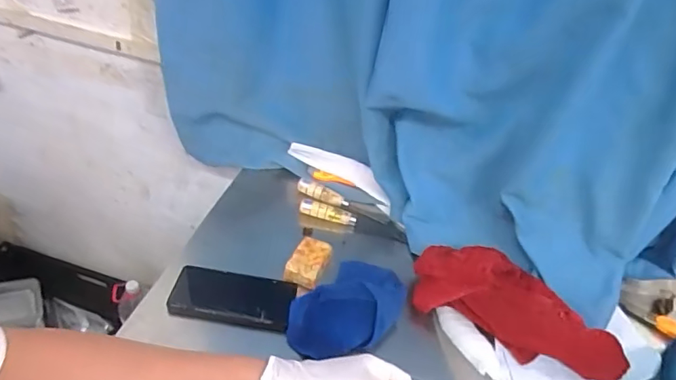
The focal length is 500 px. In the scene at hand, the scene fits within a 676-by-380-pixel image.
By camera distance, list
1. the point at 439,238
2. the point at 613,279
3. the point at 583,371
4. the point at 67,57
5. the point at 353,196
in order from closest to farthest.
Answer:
the point at 583,371
the point at 613,279
the point at 439,238
the point at 353,196
the point at 67,57

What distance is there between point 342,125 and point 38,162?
0.90 m

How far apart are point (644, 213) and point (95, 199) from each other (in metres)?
1.21

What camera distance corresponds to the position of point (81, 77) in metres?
1.06

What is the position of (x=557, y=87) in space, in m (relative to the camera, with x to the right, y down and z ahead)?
(0.277, -0.129, 0.636)

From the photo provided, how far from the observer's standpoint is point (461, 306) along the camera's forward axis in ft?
2.25

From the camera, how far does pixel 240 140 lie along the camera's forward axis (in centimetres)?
89.9

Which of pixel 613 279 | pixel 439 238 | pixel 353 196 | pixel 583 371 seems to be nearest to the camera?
pixel 583 371

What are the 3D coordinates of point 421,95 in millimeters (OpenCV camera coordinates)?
(121, -138, 728)

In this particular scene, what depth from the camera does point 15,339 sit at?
1.163ft

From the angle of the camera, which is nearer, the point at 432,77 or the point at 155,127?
the point at 432,77

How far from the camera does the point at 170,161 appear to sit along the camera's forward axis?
1.12 meters

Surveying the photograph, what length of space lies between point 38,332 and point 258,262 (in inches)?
21.90

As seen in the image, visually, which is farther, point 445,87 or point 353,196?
point 353,196

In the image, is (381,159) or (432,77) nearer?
(432,77)

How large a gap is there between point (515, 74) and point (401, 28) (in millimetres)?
160

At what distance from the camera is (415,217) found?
2.678 ft

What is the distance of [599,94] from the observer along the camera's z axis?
61.8cm

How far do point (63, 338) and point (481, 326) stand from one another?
513mm

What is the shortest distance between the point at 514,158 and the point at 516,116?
2.58 inches

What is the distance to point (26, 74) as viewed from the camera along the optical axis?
43.74 inches

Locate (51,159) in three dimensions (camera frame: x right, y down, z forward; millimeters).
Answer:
(-743, -78, 1261)

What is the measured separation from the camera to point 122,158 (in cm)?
116.8
